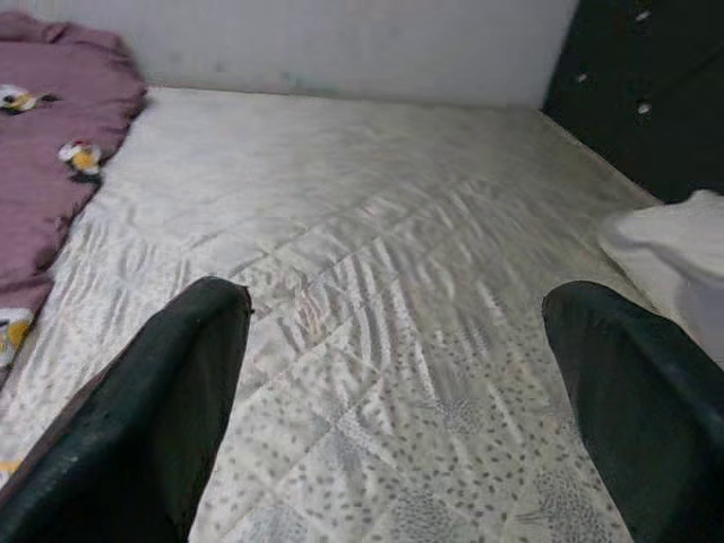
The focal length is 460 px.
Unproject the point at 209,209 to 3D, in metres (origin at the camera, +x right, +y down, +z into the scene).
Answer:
(-0.268, -0.102, 0.809)

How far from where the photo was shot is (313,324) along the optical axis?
62.4cm

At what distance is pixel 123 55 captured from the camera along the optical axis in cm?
114.7

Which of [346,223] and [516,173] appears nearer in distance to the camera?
[346,223]

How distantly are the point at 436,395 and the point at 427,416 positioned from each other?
34 millimetres

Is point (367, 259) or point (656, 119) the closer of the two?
point (367, 259)

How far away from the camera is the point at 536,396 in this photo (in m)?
0.574

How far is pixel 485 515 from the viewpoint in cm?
44.9

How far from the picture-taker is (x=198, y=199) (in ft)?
2.728

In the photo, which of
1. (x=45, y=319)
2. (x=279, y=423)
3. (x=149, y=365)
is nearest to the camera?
(x=149, y=365)

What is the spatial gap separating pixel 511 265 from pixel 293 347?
414 mm

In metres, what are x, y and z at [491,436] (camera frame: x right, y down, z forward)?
(0.144, 0.188, 0.519)

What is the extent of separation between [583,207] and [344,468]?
794mm

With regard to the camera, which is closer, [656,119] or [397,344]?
[397,344]

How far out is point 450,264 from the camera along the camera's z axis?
2.526 feet

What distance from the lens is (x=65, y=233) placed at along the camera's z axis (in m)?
0.701

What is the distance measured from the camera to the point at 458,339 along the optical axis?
0.634m

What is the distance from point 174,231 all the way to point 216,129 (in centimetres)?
41.2

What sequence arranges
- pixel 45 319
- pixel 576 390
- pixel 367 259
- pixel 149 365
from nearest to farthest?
pixel 149 365 → pixel 576 390 → pixel 45 319 → pixel 367 259

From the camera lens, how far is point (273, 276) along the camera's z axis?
69.1cm

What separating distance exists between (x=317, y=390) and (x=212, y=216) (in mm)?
401

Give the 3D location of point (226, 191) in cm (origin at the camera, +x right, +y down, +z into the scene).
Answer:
(-25.4, -14.2, 86.4)

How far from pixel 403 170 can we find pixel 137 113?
0.633 m
